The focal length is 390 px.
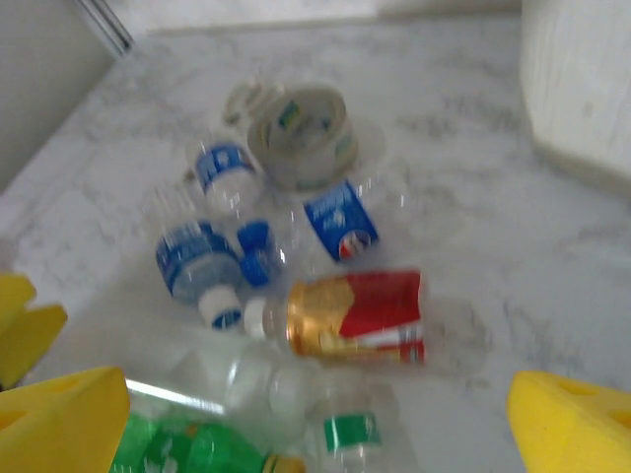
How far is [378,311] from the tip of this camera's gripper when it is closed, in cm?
15.1

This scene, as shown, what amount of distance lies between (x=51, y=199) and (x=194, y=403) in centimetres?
42.6

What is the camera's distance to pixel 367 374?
0.28 metres

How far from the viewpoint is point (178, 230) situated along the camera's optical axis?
1.071 feet

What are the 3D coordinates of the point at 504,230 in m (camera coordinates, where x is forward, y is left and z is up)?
(0.302, -0.148, 0.008)

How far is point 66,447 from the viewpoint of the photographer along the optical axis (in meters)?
0.07

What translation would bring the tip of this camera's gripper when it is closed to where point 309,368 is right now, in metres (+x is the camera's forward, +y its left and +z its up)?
(0.167, 0.005, -0.050)

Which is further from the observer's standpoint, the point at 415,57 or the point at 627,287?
the point at 415,57

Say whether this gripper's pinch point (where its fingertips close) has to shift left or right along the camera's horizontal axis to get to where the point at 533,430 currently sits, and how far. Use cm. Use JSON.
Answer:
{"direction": "right", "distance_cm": 4.7}

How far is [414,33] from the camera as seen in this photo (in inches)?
18.13

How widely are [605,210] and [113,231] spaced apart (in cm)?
48.1

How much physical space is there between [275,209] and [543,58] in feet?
0.82

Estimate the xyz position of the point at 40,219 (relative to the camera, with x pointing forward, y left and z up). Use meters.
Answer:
(0.513, 0.366, 0.027)

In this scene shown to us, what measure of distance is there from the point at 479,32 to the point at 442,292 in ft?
1.03

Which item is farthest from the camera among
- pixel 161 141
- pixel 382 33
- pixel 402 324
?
pixel 161 141

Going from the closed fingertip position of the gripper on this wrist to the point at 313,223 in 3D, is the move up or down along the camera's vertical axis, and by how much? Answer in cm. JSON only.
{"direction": "up", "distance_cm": 4.9}

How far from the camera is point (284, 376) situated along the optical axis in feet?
0.83

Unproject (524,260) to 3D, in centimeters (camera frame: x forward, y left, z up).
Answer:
(28.5, -15.4, -1.5)

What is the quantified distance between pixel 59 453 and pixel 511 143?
0.37 m

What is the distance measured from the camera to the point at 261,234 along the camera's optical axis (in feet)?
1.08

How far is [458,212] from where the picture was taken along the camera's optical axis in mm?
322

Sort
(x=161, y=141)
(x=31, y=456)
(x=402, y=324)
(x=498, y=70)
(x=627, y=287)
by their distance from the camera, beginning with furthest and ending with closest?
(x=161, y=141) → (x=498, y=70) → (x=627, y=287) → (x=402, y=324) → (x=31, y=456)

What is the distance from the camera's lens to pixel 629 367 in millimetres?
233

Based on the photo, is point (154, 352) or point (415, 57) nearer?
point (154, 352)

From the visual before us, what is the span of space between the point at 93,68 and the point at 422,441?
32.52 inches

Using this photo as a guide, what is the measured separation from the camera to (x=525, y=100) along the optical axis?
1.043ft

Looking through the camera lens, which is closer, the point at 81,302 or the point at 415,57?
the point at 81,302
